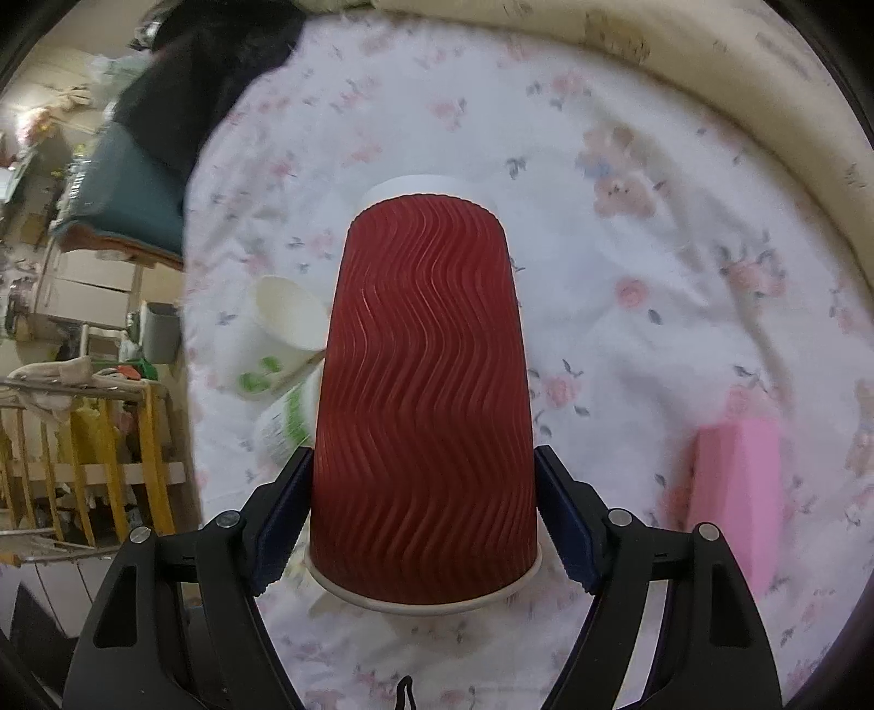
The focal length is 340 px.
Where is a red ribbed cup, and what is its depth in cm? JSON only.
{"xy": [423, 403], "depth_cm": 8.4}
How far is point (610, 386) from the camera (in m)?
0.170
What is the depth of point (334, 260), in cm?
25.6
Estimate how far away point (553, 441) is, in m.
0.179
